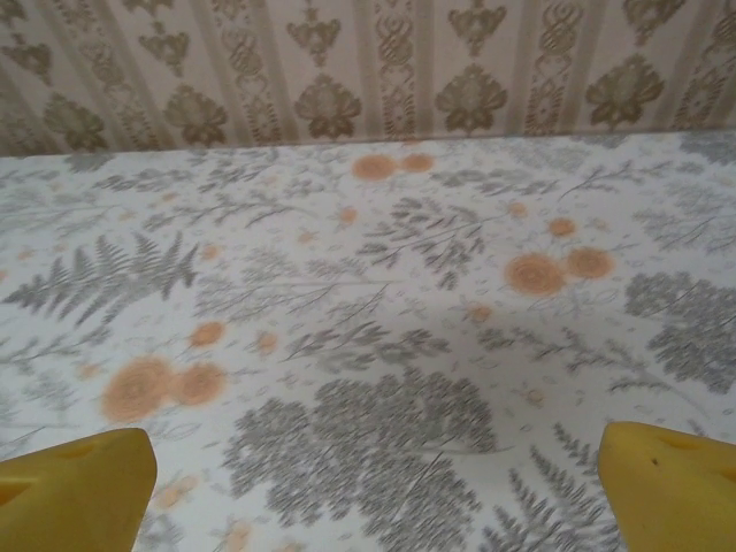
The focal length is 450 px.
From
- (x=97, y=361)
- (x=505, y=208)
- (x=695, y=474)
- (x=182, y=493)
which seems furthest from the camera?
(x=505, y=208)

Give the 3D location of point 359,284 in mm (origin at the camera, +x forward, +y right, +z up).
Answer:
(333, -9, -7)

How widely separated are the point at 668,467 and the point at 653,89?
0.453 metres

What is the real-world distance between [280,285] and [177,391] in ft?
0.332

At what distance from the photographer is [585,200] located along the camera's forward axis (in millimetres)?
368

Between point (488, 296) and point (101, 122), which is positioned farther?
point (101, 122)

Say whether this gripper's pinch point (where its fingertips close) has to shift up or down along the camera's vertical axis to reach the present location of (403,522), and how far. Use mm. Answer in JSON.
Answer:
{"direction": "down", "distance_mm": 91}

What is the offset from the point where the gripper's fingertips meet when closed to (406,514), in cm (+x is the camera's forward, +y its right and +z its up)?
(13.8, 1.7, -8.8)

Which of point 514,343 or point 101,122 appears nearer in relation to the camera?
point 514,343

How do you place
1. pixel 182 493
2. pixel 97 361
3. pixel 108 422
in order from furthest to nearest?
pixel 97 361 > pixel 108 422 > pixel 182 493

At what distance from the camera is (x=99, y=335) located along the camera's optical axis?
0.326m

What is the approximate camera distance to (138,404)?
0.941 feet

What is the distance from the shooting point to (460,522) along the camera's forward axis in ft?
0.744

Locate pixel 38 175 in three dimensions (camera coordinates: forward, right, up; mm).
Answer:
(469, -352, 106)

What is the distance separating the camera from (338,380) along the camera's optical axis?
285 mm

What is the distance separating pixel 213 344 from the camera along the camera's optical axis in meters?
0.311

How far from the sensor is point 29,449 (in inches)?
10.79

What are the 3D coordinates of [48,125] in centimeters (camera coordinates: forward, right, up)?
(49.1, -35.7, 16.6)

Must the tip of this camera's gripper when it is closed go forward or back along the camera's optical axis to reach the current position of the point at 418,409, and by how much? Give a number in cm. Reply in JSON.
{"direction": "forward", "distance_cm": 17.4}

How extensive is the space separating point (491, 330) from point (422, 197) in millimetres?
143

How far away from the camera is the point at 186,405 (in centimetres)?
28.3

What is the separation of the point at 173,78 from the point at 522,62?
0.334 metres

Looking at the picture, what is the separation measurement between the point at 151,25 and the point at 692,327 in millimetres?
494

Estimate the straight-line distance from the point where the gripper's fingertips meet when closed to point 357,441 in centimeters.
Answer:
17.6

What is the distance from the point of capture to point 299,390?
283 millimetres

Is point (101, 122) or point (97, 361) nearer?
point (97, 361)

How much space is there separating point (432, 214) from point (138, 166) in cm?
31.2
